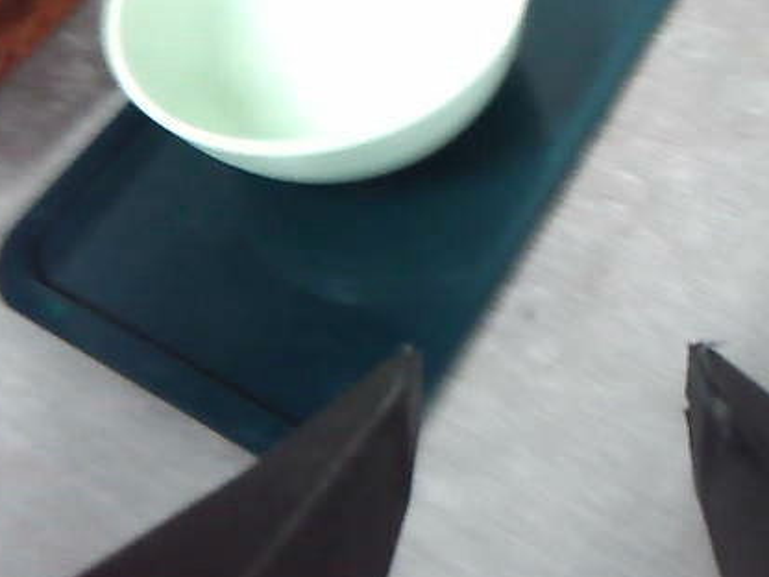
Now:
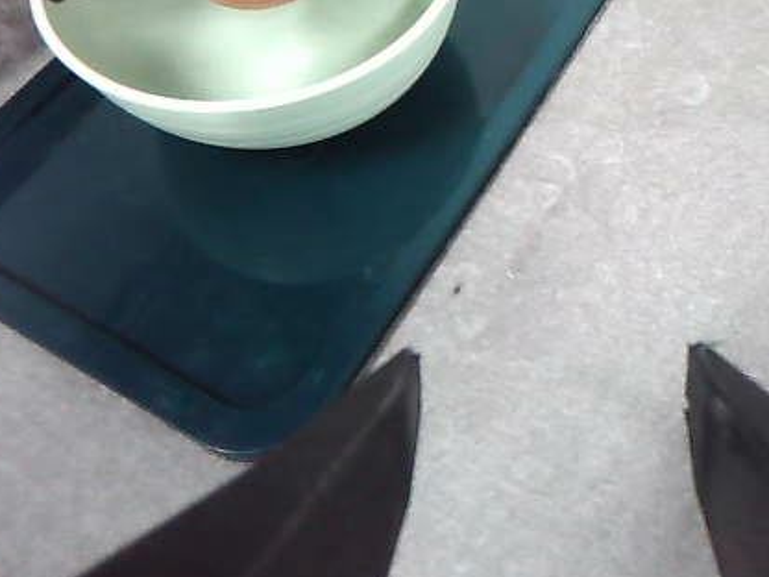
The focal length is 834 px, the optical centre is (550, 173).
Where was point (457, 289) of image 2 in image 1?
[531, 314]
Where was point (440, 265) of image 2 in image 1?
[514, 290]
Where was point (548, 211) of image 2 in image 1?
[617, 232]
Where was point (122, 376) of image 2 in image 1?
[211, 408]
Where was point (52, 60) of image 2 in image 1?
[128, 102]
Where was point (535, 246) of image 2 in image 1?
[604, 268]
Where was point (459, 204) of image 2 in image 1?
[527, 228]
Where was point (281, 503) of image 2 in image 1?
on the gripper
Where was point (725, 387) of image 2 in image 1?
on the gripper
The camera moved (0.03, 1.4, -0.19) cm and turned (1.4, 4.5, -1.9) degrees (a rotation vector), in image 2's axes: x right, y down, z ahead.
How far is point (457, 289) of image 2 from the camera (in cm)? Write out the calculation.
Match in image 1: (531, 314)
Lens distortion: small
Without the rotation = (531, 314) rotated by (-1.4, -4.5, 1.9) degrees = (460, 334)
Parallax in y = 334 − 289 = 45 px
Pixels from centre = 334 − 173 = 161 px
Depth = (focal length × move down − pixels from centre × move ahead) / parallax = (834 × 1.4 − 161 × (-0.19)) / 45 = (1167.6 − (-30.59)) / 45 = 1198.19 / 45 = 26.6 cm
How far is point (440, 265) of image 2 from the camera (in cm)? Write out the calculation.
Match in image 1: (514, 290)
Lens distortion: small
Without the rotation = (514, 290) rotated by (-1.4, -4.5, 1.9) degrees = (444, 309)
Parallax in y = 309 − 265 = 44 px
Pixels from centre = 309 − 173 = 136 px
Depth = (focal length × move down − pixels from centre × move ahead) / parallax = (834 × 1.4 − 136 × (-0.19)) / 44 = (1167.6 − (-25.84)) / 44 = 1193.44 / 44 = 27.1 cm
